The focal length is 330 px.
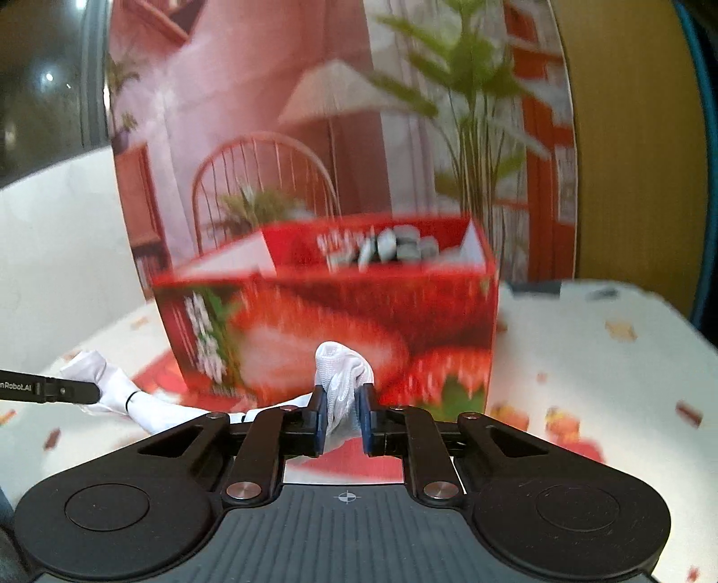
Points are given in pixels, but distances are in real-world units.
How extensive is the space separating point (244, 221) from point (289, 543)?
31.80 inches

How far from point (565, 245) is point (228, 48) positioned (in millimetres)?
875

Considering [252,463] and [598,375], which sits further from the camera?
[598,375]

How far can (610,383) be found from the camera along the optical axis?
0.244 m

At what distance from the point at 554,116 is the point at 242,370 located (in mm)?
675

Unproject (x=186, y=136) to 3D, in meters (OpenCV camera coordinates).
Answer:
(-0.410, -0.461, 0.713)

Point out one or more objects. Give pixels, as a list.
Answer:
- plain yellow wall (628, 135)

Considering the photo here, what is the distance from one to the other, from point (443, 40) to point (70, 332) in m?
1.447

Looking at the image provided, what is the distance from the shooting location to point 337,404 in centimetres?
13.3

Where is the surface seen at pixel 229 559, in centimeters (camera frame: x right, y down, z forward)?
(-1.8, 3.7, 3.9)

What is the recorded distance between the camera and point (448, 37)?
1.506 feet

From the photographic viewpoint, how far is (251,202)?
0.745 metres

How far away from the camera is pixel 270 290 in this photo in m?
0.247

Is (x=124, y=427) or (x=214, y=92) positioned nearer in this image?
(x=124, y=427)

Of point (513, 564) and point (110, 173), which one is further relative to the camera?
point (110, 173)

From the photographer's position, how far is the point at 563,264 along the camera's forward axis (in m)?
0.576

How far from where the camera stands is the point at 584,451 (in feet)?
0.616

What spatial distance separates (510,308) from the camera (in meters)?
0.427
